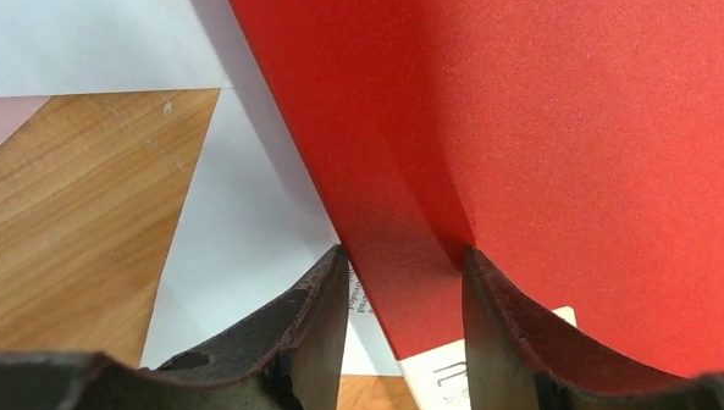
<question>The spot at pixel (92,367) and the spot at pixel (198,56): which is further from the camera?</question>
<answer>The spot at pixel (198,56) is farther.</answer>
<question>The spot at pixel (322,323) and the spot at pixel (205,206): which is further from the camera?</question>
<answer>The spot at pixel (205,206) is farther.</answer>
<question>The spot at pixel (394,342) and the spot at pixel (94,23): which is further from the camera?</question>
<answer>The spot at pixel (394,342) is farther.</answer>
